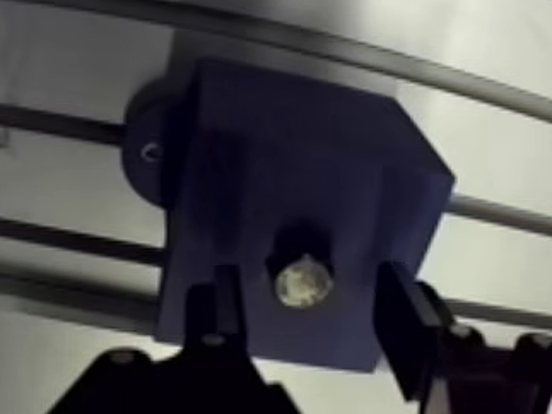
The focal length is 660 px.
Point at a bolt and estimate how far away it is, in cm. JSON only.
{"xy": [298, 279], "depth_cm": 17.9}
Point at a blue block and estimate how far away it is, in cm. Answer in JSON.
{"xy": [303, 170], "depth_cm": 17.3}
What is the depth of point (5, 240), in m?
0.271
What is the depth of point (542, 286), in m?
0.276
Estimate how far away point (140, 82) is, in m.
0.234
